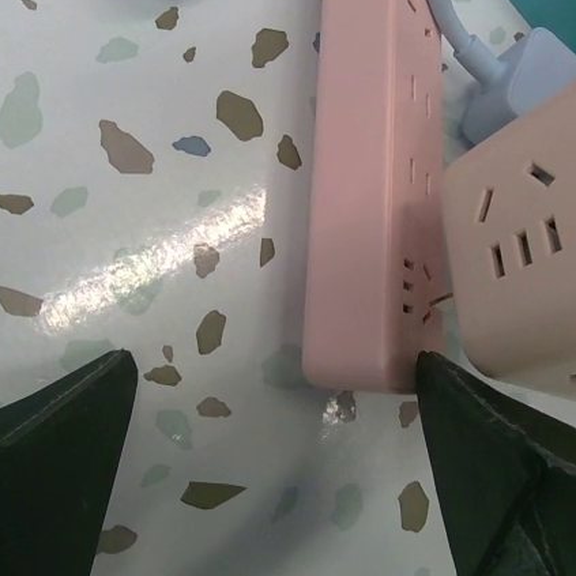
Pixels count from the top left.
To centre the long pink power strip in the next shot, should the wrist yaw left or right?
right

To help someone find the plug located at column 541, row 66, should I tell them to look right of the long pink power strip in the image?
yes

